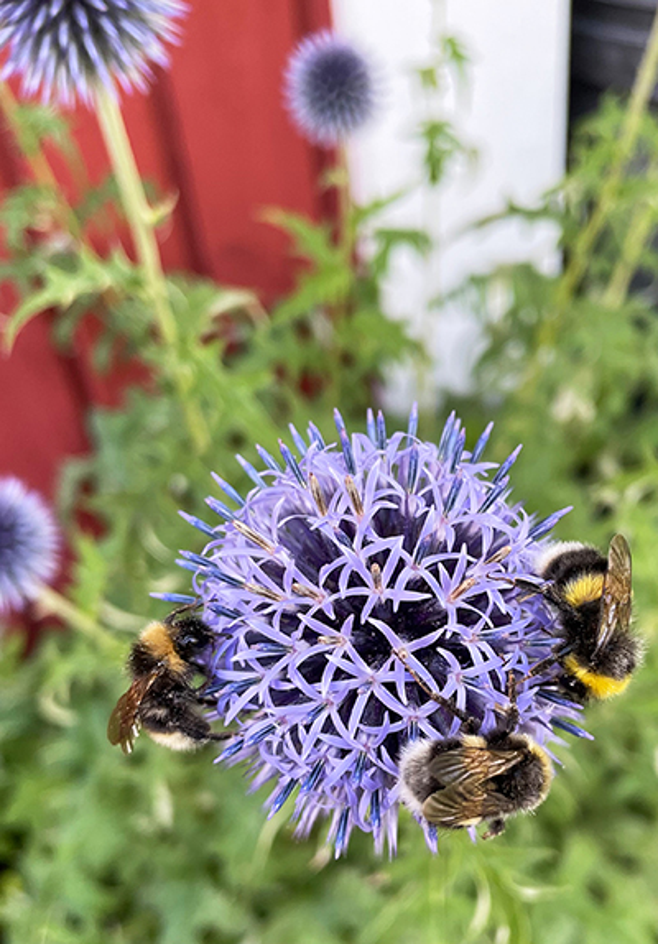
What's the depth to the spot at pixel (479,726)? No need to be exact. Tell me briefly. 11cm from the camera.
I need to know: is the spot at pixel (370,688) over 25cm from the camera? nope
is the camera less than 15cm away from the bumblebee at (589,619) yep
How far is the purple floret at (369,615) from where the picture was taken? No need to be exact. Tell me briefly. 12cm from the camera.
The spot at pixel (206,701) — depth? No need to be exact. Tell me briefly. Around 12cm.
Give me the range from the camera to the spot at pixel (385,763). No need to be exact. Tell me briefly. It's 11cm away.
